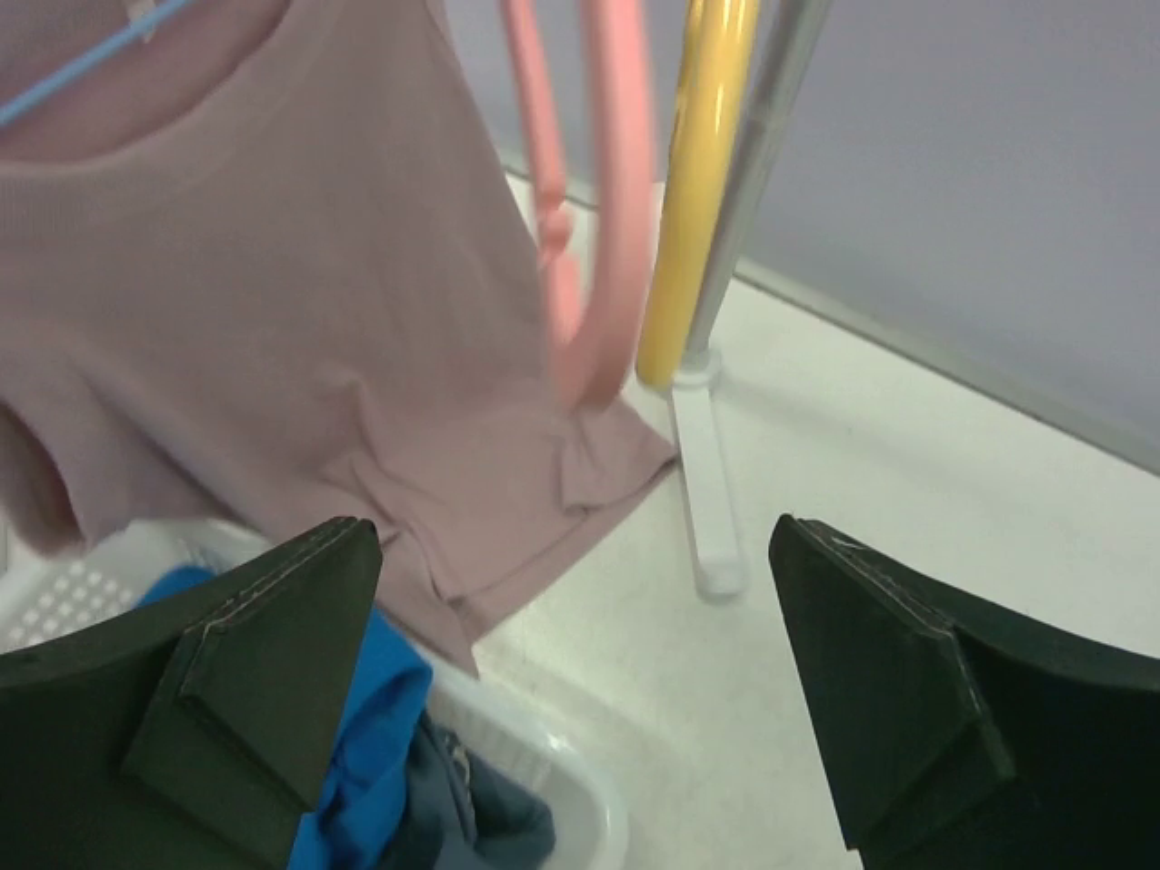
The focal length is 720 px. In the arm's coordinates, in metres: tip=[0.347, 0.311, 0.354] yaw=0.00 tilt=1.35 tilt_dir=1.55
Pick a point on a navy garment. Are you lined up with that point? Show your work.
Navy garment: at (468, 820)
Spot straight below the gripper: (533, 710)
Offset right in the image ≈ -0.032 m
Offset up in the image ≈ -0.061 m
Image right, in the arm's axes = (cos(yaw), sin(yaw)) = (cos(0.00), sin(0.00)) = (1.000, 0.000)
Image up, in the arm's axes = (-sin(yaw), cos(yaw)) = (0.000, 1.000)
Move = offset right × image right + offset up × image up = -0.032 × (1.000, 0.000) + (-0.061) × (0.000, 1.000) = (-0.032, -0.061) m
Goal = tip + move = (0.347, 0.311) + (-0.032, -0.061) = (0.315, 0.250) m
Distance to move = √((-0.032)² + (-0.061)²) = 0.069 m
Lined up (within 0.02 m)? 0.069 ≥ 0.02, so no
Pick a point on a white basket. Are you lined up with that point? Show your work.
White basket: at (49, 599)
Spot straight below the gripper: (533, 710)
Offset right in the image ≈ -0.265 m
Offset up in the image ≈ 0.043 m
Image right, in the arm's axes = (cos(yaw), sin(yaw)) = (cos(0.00), sin(0.00)) = (1.000, 0.000)
Image up, in the arm's axes = (-sin(yaw), cos(yaw)) = (0.000, 1.000)
Move = offset right × image right + offset up × image up = -0.265 × (1.000, 0.000) + 0.043 × (0.000, 1.000) = (-0.265, 0.043) m
Goal = tip + move = (0.347, 0.311) + (-0.265, 0.043) = (0.082, 0.354) m
Distance to move = √((-0.265)² + 0.043²) = 0.268 m
Lined up (within 0.02 m)? 0.268 ≥ 0.02, so no
